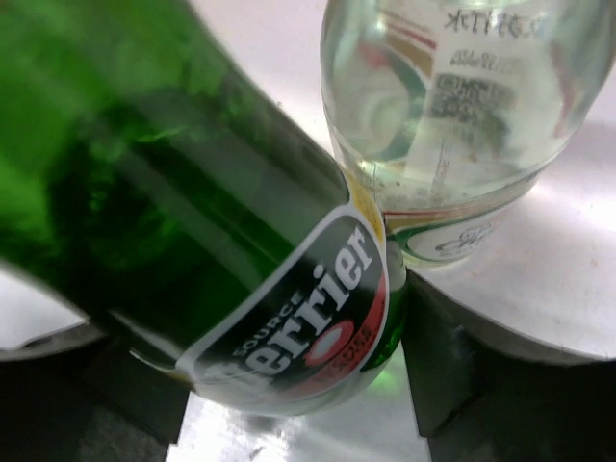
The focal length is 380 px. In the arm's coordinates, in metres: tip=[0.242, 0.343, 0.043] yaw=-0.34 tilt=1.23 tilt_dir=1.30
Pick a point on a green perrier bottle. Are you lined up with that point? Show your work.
Green perrier bottle: at (215, 305)
Going straight down, the gripper lands at: (320, 292)
Error right in the image ≈ 0.008 m (as if seen from straight overhead; perspective puts the point's pixel left of the landing spot)
Error up in the image ≈ -0.025 m
Image right, in the arm's axes = (cos(yaw), sin(yaw)) = (cos(-0.34), sin(-0.34)) = (0.943, -0.333)
Image up, in the arm's axes = (-sin(yaw), cos(yaw)) = (0.333, 0.943)
Move = error right × image right + error up × image up = 0.008 × (0.943, -0.333) + (-0.025) × (0.333, 0.943) = (-0.001, -0.026) m
Target = tip + move = (0.242, 0.343) + (-0.001, -0.026) = (0.241, 0.317) m
Length of the move = √((-0.001)² + (-0.026)²) = 0.026 m
Lined up (within 0.02 m)? 0.026 ≥ 0.02, so no
